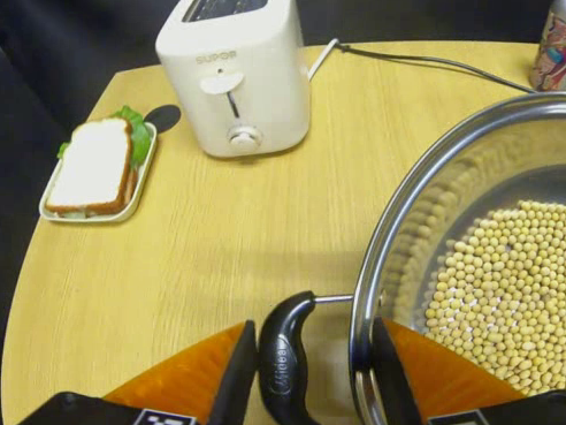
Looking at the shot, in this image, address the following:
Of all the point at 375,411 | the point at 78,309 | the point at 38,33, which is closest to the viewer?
the point at 375,411

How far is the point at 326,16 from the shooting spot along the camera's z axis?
494mm

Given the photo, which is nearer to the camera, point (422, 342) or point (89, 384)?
point (422, 342)

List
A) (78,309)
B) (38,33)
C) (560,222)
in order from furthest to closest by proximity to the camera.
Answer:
1. (38,33)
2. (78,309)
3. (560,222)

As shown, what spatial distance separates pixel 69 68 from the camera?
544 millimetres

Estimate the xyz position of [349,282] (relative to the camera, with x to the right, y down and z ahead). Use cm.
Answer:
(5.0, 6.2, 27.7)

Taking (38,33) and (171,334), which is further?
(38,33)

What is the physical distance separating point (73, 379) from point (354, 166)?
0.346 m

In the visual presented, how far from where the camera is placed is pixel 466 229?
21.4 cm

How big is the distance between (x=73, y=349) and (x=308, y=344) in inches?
8.24

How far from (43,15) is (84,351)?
583 mm

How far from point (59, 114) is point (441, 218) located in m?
0.741

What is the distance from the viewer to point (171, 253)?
1.035ft

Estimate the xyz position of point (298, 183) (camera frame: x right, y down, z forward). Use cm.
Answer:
(1.4, -3.0, 33.8)

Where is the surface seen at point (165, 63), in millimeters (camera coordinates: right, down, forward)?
(-101, -135, 270)

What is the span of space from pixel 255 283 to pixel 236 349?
162mm

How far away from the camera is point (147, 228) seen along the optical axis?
1.099 ft

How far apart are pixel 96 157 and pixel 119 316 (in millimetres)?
184

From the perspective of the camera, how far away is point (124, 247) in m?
0.326

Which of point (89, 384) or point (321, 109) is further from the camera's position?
point (321, 109)

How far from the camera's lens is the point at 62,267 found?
321 millimetres

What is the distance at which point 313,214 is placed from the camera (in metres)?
0.317

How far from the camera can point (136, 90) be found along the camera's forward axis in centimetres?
48.0
